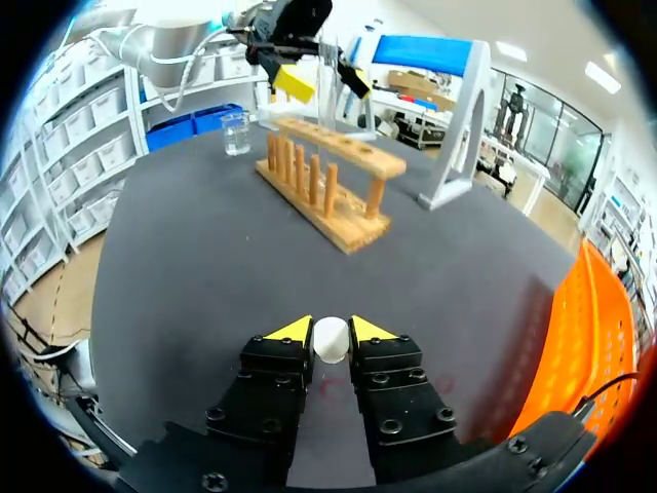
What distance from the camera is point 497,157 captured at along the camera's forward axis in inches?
85.90

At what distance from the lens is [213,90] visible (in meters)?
1.549

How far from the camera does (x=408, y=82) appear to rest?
2.505 meters

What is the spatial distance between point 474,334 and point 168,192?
47.4 cm

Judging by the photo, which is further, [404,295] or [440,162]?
[440,162]

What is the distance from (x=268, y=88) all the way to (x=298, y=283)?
6.155 ft

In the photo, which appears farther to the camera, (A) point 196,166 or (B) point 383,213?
(A) point 196,166

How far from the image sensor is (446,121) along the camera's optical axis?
1453 mm

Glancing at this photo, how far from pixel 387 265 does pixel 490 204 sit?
288 mm

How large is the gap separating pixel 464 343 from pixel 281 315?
0.160 metres

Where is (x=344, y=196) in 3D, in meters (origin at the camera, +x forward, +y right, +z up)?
(0.274, 0.014, 0.055)

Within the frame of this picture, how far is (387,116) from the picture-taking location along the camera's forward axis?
295.3 cm

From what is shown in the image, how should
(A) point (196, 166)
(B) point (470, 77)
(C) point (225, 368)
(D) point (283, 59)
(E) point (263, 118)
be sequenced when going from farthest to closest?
1. (E) point (263, 118)
2. (A) point (196, 166)
3. (B) point (470, 77)
4. (D) point (283, 59)
5. (C) point (225, 368)

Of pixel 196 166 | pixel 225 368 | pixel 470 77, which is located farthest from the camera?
pixel 196 166

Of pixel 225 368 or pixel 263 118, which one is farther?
pixel 263 118

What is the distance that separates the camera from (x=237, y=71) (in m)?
1.193

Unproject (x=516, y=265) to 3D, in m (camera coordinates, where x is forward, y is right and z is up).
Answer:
(0.217, 0.254, -0.035)

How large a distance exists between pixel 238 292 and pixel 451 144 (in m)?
0.308

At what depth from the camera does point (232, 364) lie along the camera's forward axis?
0.425ft

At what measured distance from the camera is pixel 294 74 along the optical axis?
0.149 meters

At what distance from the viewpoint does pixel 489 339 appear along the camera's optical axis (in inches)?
5.80

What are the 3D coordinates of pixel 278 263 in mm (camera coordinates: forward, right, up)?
(204, -53, -23)

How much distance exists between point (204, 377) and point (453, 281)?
0.798 ft
